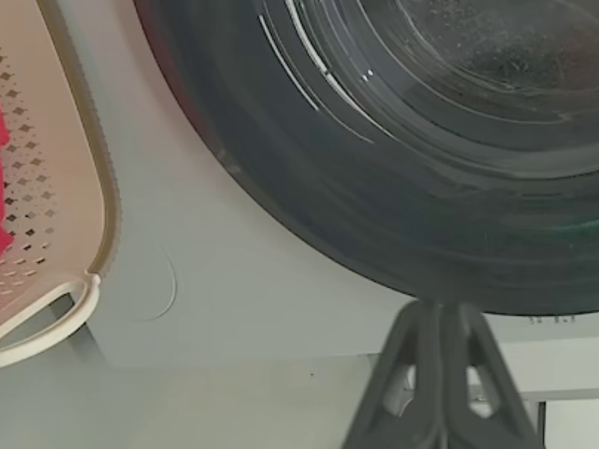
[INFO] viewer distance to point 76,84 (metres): 0.479
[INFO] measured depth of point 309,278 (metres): 0.541
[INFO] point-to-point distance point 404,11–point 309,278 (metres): 0.211
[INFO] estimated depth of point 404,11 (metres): 0.427
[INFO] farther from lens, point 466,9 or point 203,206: point 203,206
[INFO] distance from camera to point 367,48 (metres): 0.438
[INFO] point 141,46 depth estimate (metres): 0.474
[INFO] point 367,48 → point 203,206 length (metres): 0.171
